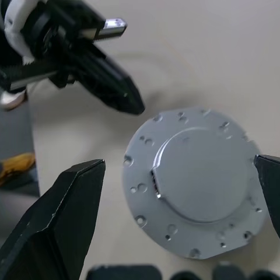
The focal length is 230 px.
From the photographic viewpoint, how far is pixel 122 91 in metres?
0.169

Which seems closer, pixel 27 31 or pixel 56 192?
pixel 56 192

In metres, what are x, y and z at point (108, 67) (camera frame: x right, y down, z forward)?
(-0.023, -0.054, 0.171)

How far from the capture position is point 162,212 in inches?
4.45

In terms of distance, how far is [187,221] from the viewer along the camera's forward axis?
4.43 inches

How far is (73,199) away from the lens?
0.070 meters

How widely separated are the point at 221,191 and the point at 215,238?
24 millimetres

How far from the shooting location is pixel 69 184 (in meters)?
0.073

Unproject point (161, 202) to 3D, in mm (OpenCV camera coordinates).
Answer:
(11, 31, 116)

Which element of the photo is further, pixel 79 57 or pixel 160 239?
pixel 79 57

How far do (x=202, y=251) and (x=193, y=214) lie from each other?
1.8 cm

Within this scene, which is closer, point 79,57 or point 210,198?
point 210,198

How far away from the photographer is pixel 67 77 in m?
0.195

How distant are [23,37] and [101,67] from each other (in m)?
0.064

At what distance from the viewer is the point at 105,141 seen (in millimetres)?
229

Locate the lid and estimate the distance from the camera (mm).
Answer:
(194,181), 119 mm

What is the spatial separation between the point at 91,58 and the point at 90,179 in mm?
116

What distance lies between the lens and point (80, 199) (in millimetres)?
75
